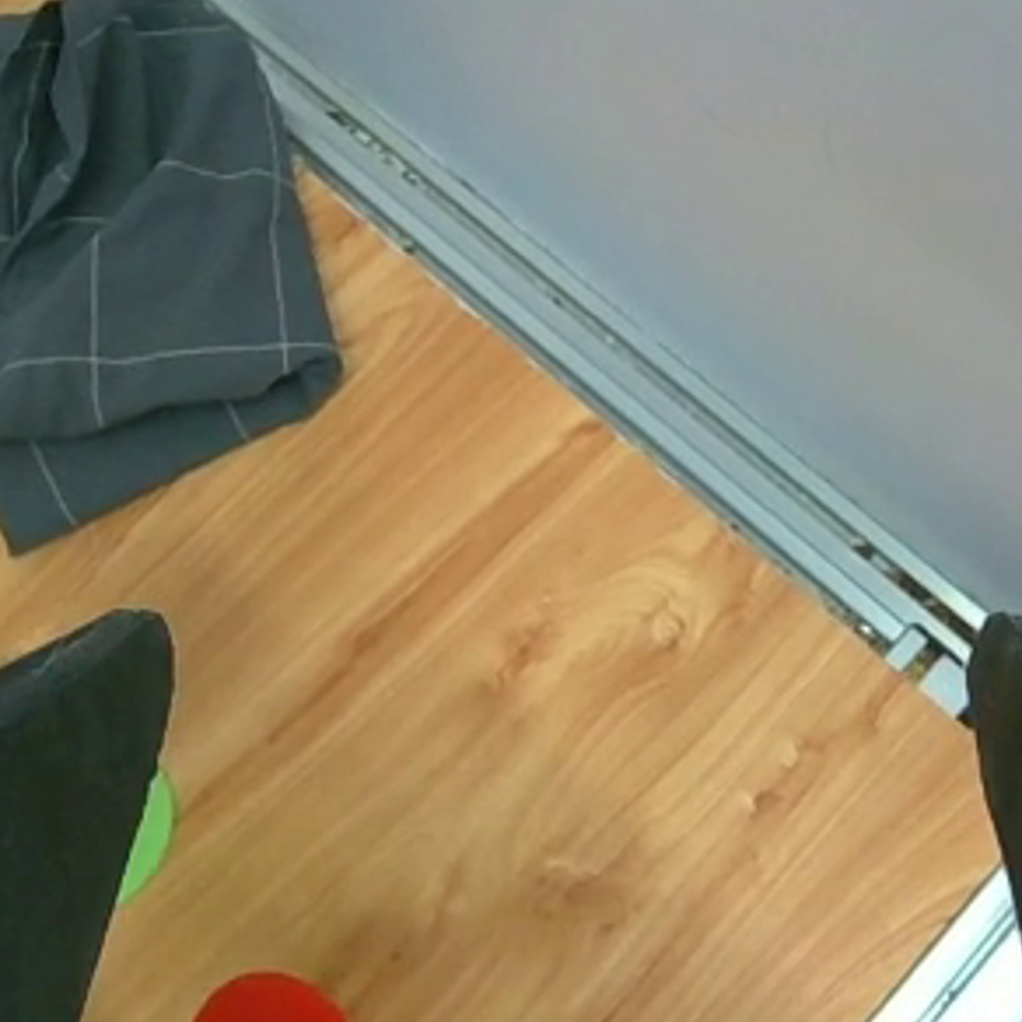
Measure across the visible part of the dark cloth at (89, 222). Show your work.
Real size ≈ 21.3 cm
Edge pixels: (19, 19), (175, 473)
Size in the image = √((175 − 19)² + (473 − 19)²) = 480 px
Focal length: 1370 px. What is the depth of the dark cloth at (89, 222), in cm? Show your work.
Depth = focal length × real size ÷ size in the image = 1370 × 21.3 ÷ 480 = 60.8 cm
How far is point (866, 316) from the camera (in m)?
0.51
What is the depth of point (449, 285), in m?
0.68
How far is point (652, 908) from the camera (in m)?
0.55
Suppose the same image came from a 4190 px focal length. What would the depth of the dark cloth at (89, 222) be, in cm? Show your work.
Depth = focal length × real size ÷ size in the image = 4190 × 21.3 ÷ 480 = 185.9 cm
